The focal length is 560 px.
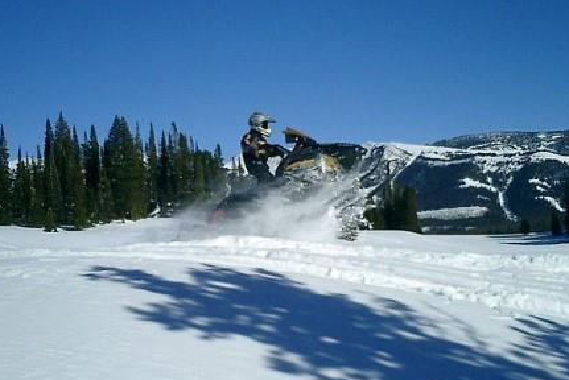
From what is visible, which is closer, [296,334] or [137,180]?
[296,334]

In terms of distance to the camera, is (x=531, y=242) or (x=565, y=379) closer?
(x=565, y=379)

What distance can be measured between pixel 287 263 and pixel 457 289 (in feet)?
8.48

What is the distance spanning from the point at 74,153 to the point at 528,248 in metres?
59.5

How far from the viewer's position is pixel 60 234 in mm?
27797

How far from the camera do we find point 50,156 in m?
61.9

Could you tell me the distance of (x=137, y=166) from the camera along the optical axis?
194 feet

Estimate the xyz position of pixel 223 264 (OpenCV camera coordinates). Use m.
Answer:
(-0.89, 1.10, 8.20)

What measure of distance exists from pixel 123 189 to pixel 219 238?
48.6m

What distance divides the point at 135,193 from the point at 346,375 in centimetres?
5602

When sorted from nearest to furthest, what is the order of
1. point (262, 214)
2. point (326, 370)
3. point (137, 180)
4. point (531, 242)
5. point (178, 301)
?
1. point (326, 370)
2. point (178, 301)
3. point (262, 214)
4. point (531, 242)
5. point (137, 180)

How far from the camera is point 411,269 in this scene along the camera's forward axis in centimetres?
942

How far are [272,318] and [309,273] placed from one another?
249cm

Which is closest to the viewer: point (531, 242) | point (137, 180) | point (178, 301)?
point (178, 301)

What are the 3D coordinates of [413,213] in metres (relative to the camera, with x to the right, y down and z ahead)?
(12.73, 2.29, 55.24)

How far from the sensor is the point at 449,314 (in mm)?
6482

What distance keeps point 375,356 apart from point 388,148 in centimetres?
1303

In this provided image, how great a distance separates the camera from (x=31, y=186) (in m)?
56.1

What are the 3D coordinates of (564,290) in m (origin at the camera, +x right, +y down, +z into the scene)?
(4.18, 1.51, 8.40)

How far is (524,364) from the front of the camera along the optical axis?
519 centimetres

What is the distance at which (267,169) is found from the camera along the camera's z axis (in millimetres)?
15808

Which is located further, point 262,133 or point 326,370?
point 262,133

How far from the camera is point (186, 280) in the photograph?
683 cm
